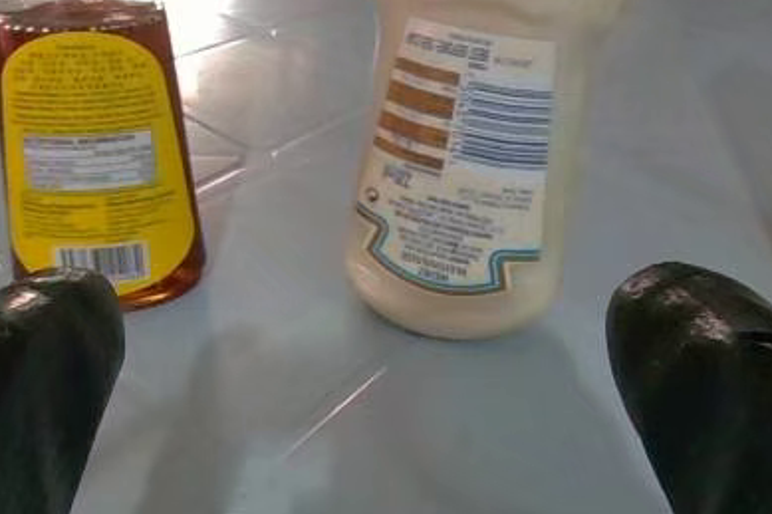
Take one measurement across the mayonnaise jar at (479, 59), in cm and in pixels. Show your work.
True span ≈ 5.1 cm
Endpoints: (376, 53), (592, 67)
Span in pixels = √((592 - 376)² + (67 - 53)²) = 216 px
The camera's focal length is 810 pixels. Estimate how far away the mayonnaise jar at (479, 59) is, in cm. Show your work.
Depth = focal length · true span / span in pixels = 810 · 5.1 / 216 = 19.1 cm
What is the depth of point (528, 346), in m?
0.233
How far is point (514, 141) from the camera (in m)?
0.191
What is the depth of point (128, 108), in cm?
20.6
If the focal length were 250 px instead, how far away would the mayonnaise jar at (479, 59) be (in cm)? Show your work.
Depth = focal length · true span / span in pixels = 250 · 5.1 / 216 = 5.9 cm
